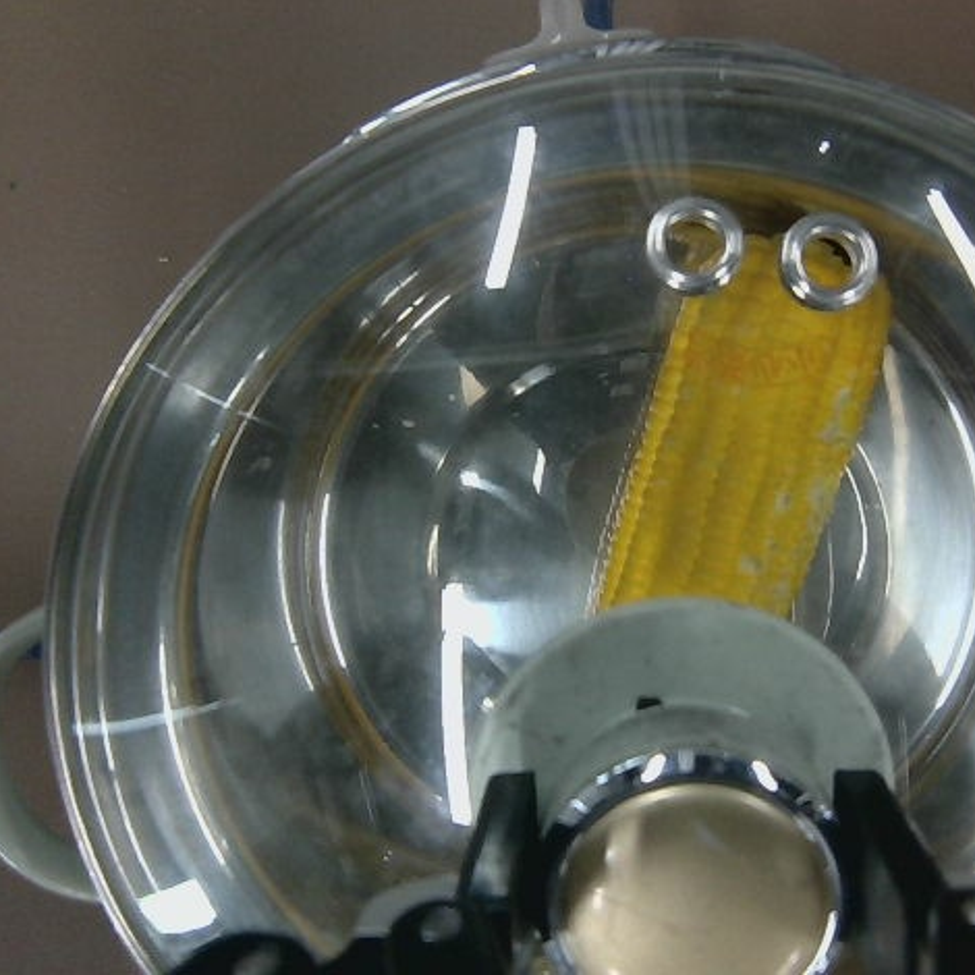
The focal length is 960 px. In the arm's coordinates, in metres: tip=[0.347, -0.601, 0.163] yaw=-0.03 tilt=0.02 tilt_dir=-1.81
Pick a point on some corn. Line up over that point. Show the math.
Corn: pixel (766, 378)
Spot straight below the gripper: (683, 824)
Error right in the picture ≈ 0.025 m
Error up in the picture ≈ 0.071 m
Picture right, in the arm's axes = (cos(yaw), sin(yaw)) = (cos(-0.03), sin(-0.03)) = (1.000, -0.030)
Picture up, in the arm's axes = (-sin(yaw), cos(yaw)) = (0.030, 1.000)
Move = error right × picture right + error up × picture up = 0.025 × (1.000, -0.030) + 0.071 × (0.030, 1.000) = (0.027, 0.070) m
Target = tip + move = (0.347, -0.601) + (0.027, 0.070) = (0.374, -0.531) m
Length of the move = √(0.027² + 0.070²) = 0.075 m
Lined up before the move (within 0.02 m)? 0.075 ≥ 0.02, so no
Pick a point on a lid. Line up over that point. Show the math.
Lid: pixel (355, 461)
Spot straight below the gripper: (683, 824)
Error right in the picture ≈ -0.076 m
Error up in the picture ≈ 0.052 m
Picture right, in the arm's axes = (cos(yaw), sin(yaw)) = (cos(-0.03), sin(-0.03)) = (1.000, -0.030)
Picture up, in the arm's axes = (-sin(yaw), cos(yaw)) = (0.030, 1.000)
Move = error right × picture right + error up × picture up = -0.076 × (1.000, -0.030) + 0.052 × (0.030, 1.000) = (-0.074, 0.054) m
Target = tip + move = (0.347, -0.601) + (-0.074, 0.054) = (0.273, -0.547) m
Length of the move = √((-0.074)² + 0.054²) = 0.092 m
Lined up before the move (within 0.02 m)? 0.092 ≥ 0.02, so no
